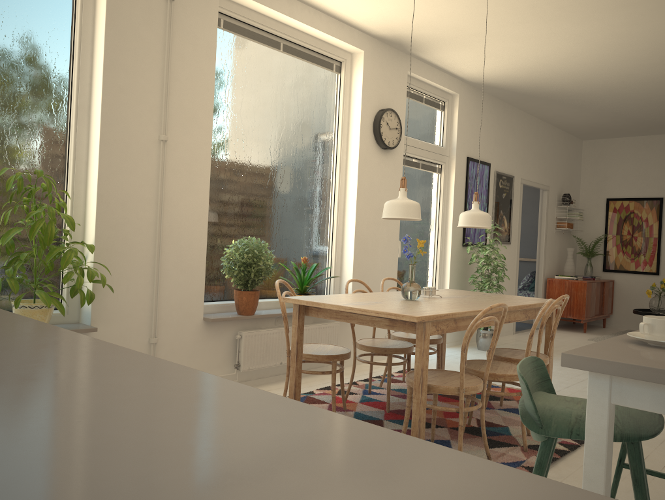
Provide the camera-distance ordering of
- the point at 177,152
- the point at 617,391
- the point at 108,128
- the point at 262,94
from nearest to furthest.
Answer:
the point at 617,391
the point at 108,128
the point at 177,152
the point at 262,94

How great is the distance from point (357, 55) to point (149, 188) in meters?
2.43

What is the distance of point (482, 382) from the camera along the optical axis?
9.43 feet

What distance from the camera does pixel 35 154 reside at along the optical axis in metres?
3.20

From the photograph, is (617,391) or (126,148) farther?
(126,148)

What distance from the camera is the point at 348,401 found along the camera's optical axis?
3910 millimetres

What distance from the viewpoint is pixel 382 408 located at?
3774 millimetres

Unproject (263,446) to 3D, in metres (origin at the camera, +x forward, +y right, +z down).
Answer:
(0.39, -0.05, 0.13)

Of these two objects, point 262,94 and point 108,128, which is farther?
point 262,94

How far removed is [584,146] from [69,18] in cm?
807

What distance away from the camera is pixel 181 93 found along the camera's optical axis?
12.1 ft

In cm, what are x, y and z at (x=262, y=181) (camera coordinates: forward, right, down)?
(445, -54, -53)

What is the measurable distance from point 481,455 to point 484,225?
148cm

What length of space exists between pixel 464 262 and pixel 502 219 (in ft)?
3.35

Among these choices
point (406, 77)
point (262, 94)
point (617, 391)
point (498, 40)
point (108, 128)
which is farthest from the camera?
point (406, 77)

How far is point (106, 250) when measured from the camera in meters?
3.35

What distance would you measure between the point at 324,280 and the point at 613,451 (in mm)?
2591

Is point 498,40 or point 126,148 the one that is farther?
point 498,40

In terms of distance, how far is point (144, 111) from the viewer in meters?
3.49

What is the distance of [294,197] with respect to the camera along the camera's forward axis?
472cm

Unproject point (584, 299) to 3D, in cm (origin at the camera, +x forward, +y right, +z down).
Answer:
(789, 343, 68)

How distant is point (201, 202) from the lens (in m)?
3.83

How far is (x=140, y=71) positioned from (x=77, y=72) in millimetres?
346
